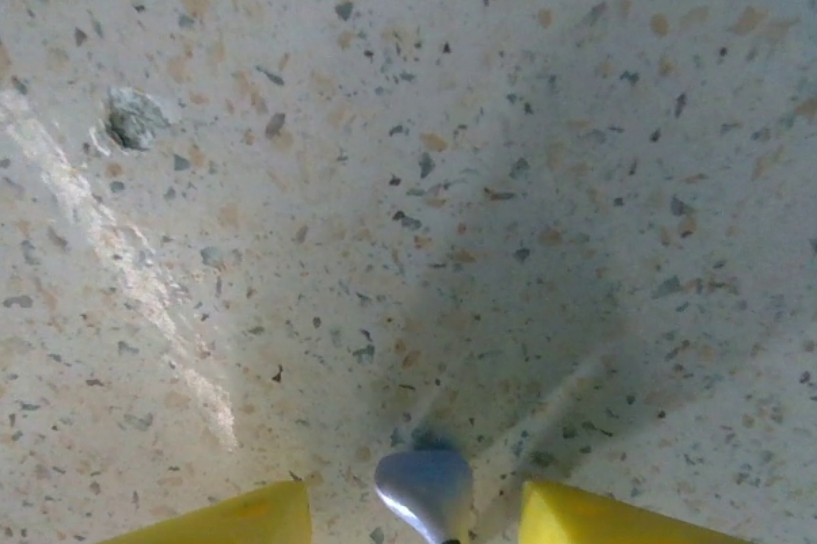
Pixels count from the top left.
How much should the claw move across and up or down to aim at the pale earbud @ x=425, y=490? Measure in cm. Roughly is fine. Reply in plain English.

To aim the arm at the pale earbud @ x=425, y=490, jog it 0 centimetres to the right and 1 centimetre up.

